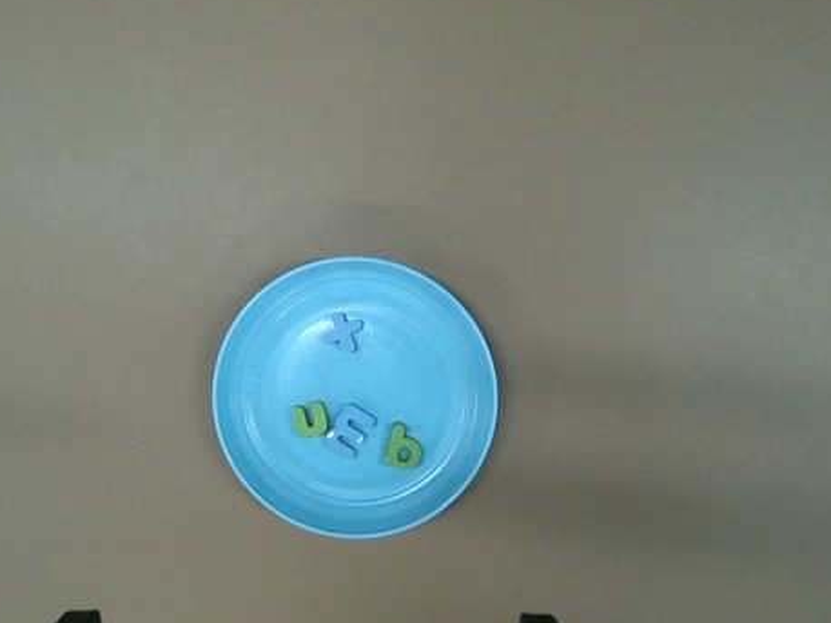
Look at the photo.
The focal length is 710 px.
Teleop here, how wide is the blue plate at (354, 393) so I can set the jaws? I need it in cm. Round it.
20 cm, roughly.
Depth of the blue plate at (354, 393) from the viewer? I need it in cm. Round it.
Maybe 51 cm.
